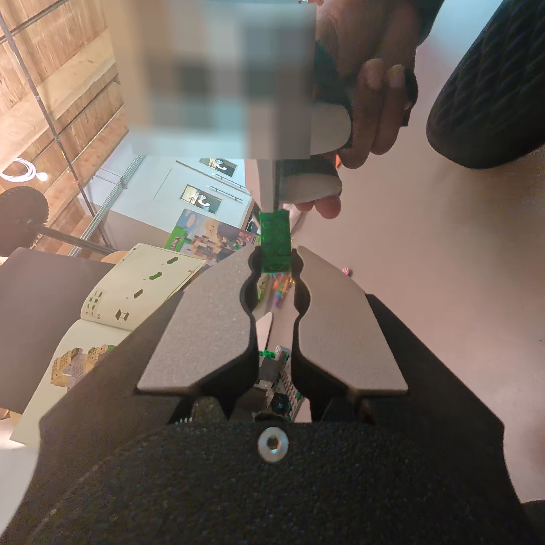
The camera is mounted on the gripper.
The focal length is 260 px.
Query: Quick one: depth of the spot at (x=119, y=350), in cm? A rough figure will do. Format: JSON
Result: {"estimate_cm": 7}
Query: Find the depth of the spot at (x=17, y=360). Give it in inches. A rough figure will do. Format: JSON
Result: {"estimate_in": 19}
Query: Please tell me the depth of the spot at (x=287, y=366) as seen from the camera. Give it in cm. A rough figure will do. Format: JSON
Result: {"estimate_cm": 34}
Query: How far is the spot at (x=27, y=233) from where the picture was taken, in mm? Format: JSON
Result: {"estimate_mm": 1520}
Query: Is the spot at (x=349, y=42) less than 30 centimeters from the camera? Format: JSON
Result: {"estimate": true}
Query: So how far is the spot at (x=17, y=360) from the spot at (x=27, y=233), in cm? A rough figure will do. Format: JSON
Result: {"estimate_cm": 147}
